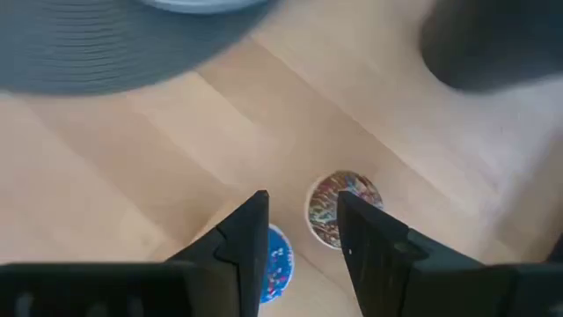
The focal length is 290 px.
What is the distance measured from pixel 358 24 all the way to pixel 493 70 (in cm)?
9.1

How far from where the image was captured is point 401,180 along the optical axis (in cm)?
18.7

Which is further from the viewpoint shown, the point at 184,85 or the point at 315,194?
the point at 184,85

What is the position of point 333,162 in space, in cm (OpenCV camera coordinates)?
(3.5, 0.3, 18.8)

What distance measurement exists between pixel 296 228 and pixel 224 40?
13.7cm

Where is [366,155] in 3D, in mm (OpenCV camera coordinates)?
(56, -2, 190)

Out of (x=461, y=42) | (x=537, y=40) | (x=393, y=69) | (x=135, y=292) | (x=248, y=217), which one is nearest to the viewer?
(x=135, y=292)

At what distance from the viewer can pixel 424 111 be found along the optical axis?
0.20 meters

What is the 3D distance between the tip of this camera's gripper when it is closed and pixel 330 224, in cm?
6.2

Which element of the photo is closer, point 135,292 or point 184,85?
point 135,292

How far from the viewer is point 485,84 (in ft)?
0.61

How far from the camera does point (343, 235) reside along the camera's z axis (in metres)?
0.11

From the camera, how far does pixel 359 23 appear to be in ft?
0.67

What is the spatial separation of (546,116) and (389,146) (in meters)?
0.12

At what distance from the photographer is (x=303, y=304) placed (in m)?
0.17

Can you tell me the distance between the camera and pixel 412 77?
19.9 centimetres

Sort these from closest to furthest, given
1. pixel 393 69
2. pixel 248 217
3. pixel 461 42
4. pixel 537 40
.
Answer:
pixel 248 217 < pixel 537 40 < pixel 461 42 < pixel 393 69

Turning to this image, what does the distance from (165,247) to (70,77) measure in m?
0.13

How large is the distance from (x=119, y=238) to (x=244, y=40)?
0.15 m

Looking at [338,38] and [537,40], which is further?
[338,38]

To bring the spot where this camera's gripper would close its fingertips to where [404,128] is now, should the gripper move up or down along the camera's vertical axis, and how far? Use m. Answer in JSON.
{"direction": "up", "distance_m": 0.039}

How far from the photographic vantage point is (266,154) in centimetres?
18.8

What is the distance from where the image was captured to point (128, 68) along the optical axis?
193 mm

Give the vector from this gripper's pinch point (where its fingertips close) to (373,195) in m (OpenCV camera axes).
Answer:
(0.045, 0.004, 0.064)

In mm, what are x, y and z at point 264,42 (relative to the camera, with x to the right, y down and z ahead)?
(-12, -80, 200)

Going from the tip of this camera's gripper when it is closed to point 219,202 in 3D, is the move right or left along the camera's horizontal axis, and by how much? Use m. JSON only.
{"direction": "left", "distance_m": 0.050}

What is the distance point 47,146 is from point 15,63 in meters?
0.06
